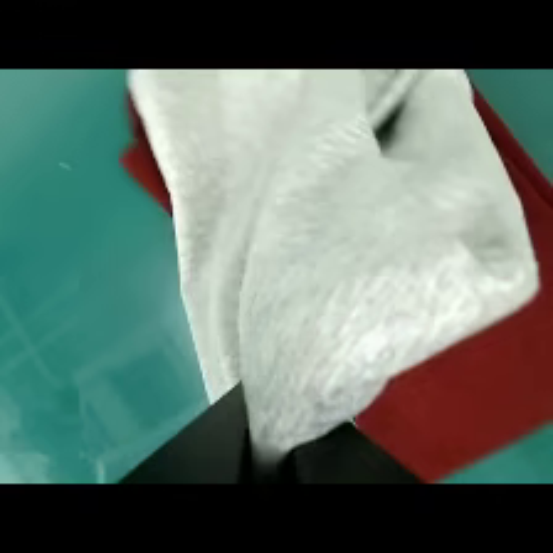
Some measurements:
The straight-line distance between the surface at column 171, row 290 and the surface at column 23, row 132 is nineteen centimetres.
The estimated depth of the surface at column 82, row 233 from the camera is forty-eight centimetres.
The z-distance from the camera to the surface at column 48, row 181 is forty-eight centimetres.
